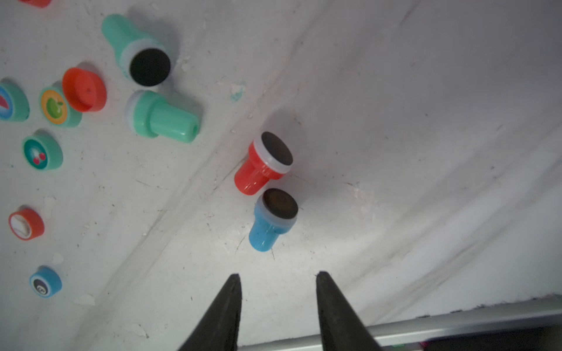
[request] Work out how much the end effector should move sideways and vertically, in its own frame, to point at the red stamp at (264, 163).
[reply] 1 cm left, 4 cm up
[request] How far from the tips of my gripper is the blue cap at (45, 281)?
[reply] About 24 cm
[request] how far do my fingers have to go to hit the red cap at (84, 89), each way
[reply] 14 cm left, 7 cm up, 8 cm forward
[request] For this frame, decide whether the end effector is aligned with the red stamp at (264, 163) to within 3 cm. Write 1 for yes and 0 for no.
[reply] 0
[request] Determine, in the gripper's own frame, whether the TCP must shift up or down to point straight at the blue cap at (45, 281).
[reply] Down
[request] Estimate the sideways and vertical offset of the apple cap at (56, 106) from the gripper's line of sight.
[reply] 16 cm left, 6 cm up
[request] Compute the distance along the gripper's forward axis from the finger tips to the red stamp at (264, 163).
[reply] About 3 cm
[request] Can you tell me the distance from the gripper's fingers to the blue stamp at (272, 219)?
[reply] About 3 cm
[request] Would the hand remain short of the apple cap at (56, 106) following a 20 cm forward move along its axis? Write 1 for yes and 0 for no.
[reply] 0
